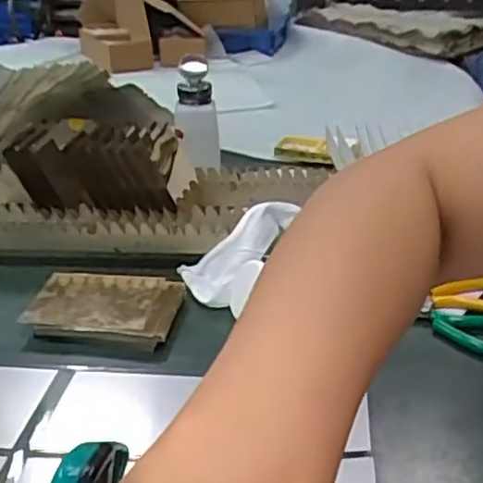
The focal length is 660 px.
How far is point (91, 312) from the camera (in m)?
0.541
